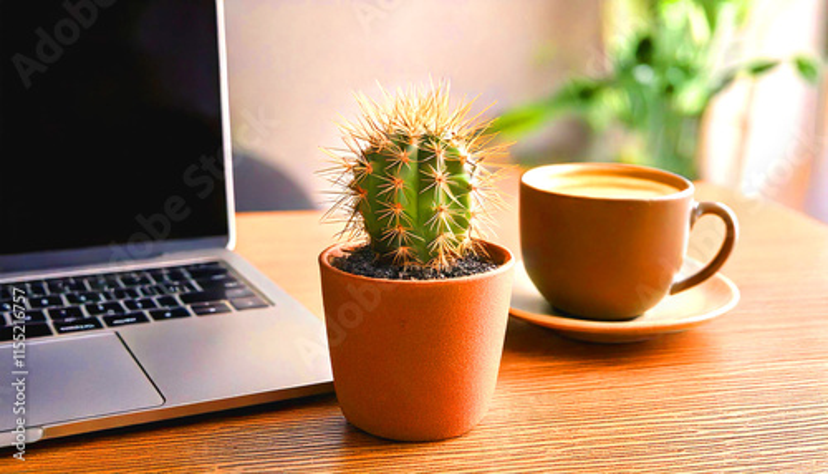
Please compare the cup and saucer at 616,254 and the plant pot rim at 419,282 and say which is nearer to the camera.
plant pot rim
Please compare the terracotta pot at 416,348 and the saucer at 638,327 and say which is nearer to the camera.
terracotta pot
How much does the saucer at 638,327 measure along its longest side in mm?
121
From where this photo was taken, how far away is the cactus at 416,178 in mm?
518
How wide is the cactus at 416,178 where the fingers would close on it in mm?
72
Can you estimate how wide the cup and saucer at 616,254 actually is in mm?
115
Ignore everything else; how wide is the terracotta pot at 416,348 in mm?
74
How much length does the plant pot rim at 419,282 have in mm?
83
